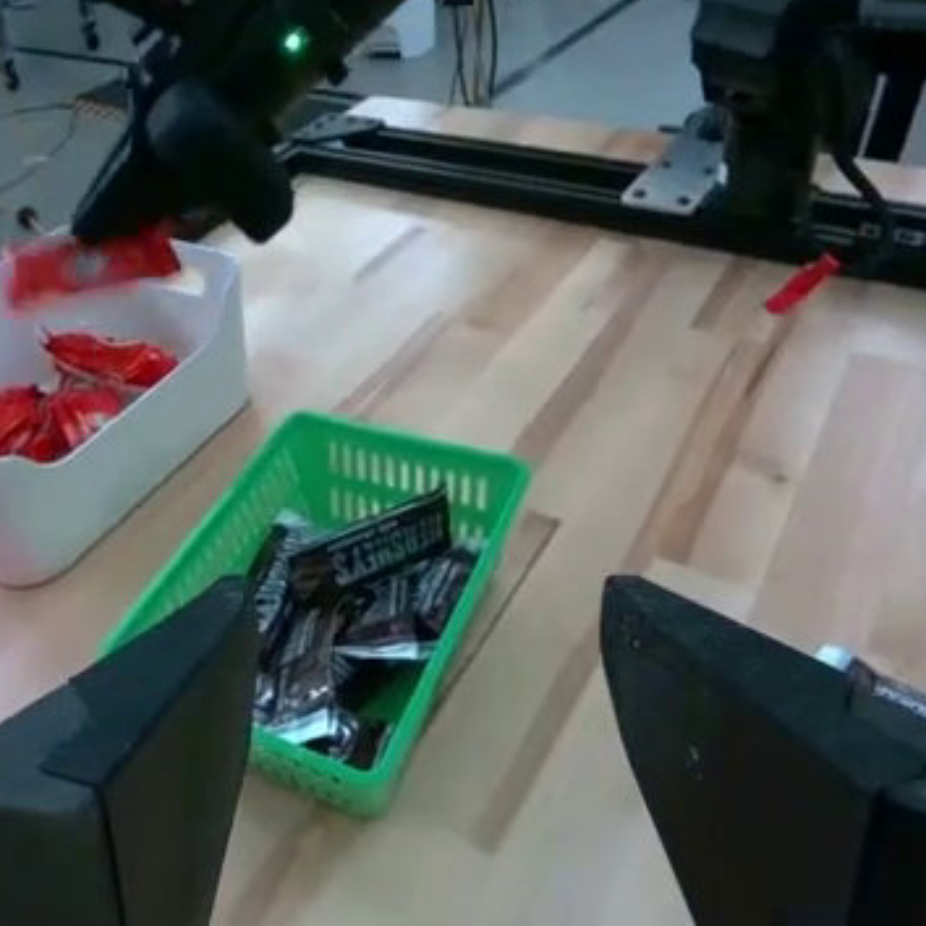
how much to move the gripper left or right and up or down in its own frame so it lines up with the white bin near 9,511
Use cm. Go 15.9 cm left and 8.7 cm down.
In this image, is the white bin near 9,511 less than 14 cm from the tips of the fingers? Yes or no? no
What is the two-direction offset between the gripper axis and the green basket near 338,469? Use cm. Move 1.9 cm left and 8.0 cm down.
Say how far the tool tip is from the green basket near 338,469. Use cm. Around 27.8 cm, I'd say.
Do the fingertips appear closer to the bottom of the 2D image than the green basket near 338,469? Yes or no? Yes.
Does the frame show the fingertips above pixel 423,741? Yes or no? Yes.
